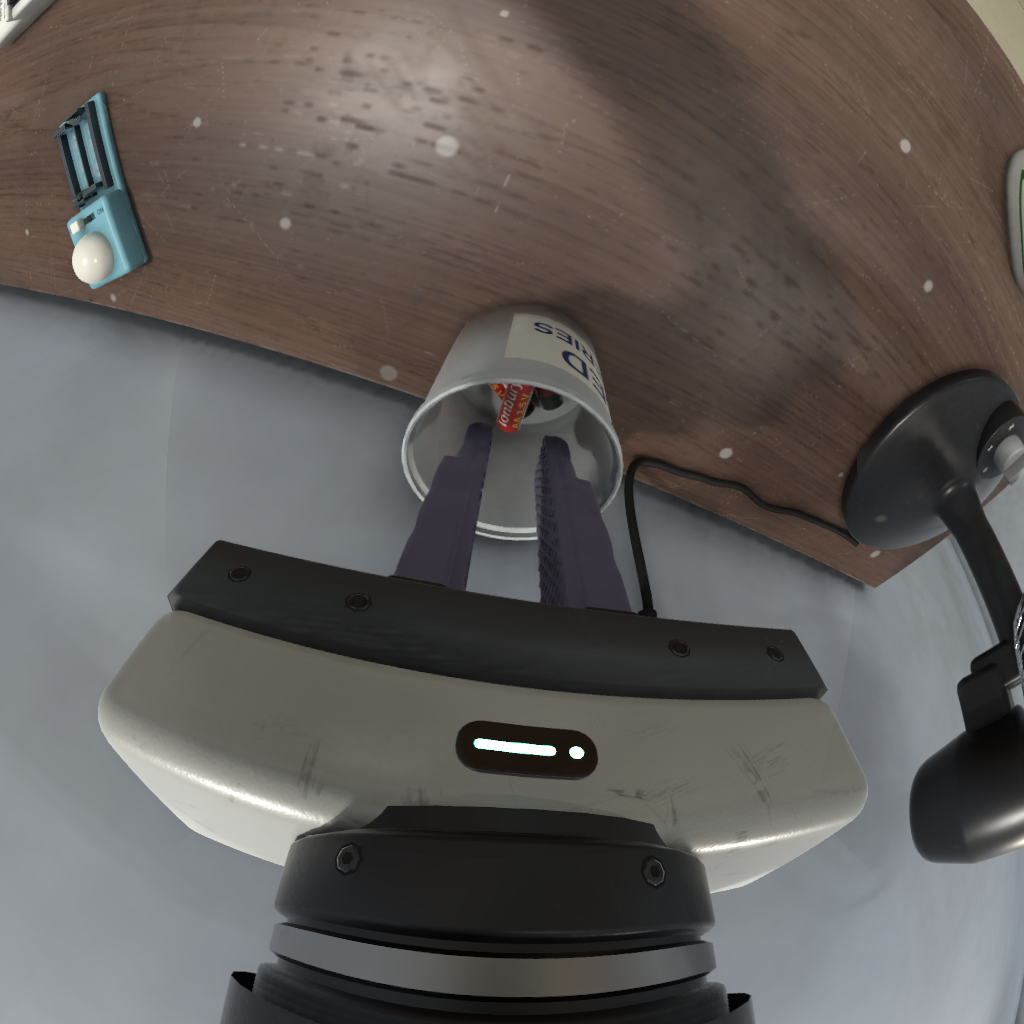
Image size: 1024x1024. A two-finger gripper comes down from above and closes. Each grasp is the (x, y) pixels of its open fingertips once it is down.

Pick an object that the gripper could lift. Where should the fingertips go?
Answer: [[72, 208], [126, 170]]

